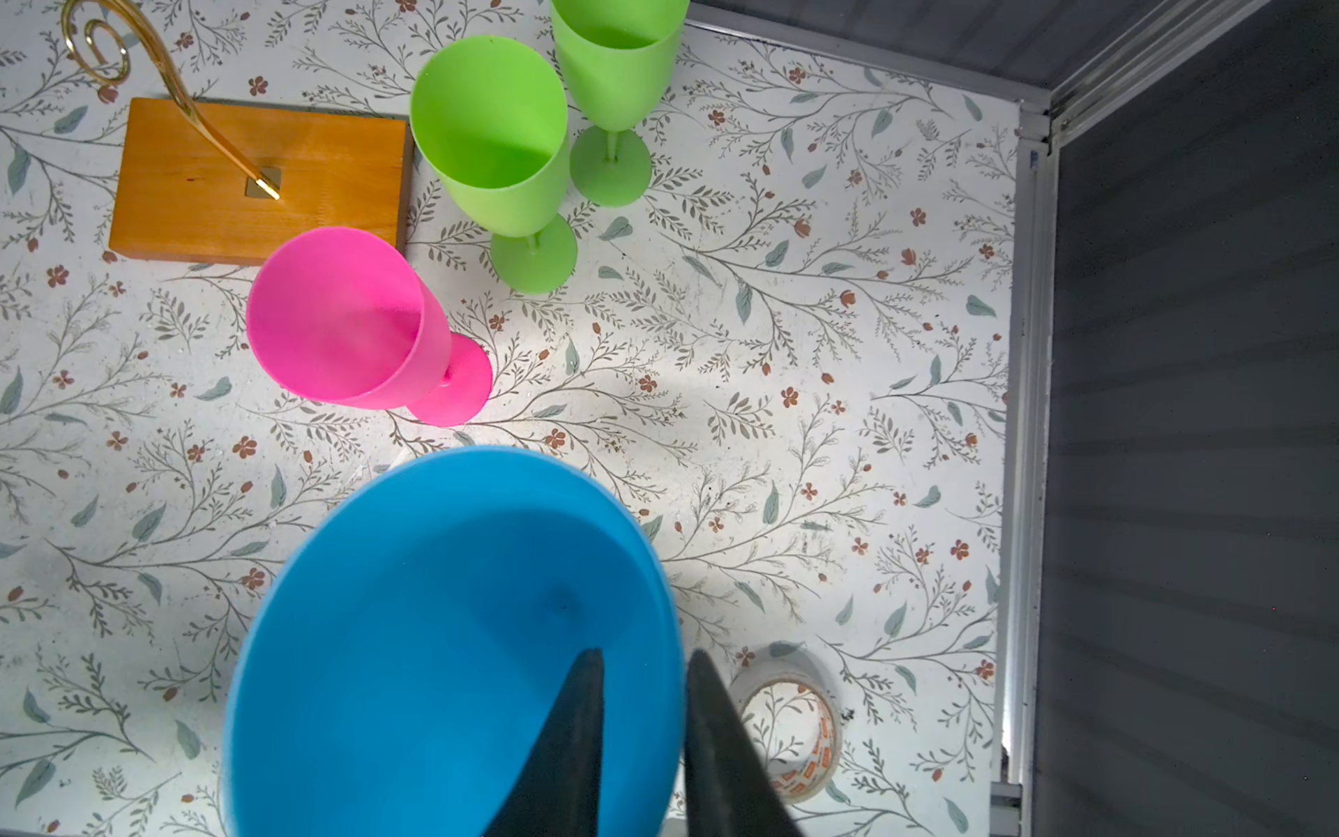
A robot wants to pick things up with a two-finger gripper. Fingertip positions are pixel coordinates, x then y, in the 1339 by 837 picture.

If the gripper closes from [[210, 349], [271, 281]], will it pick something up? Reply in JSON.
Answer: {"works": false, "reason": "finger_hits_object"}

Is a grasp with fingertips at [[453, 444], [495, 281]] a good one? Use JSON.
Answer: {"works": false, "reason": "misses"}

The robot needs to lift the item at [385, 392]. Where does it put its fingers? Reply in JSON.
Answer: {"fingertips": [[335, 420], [442, 282]]}

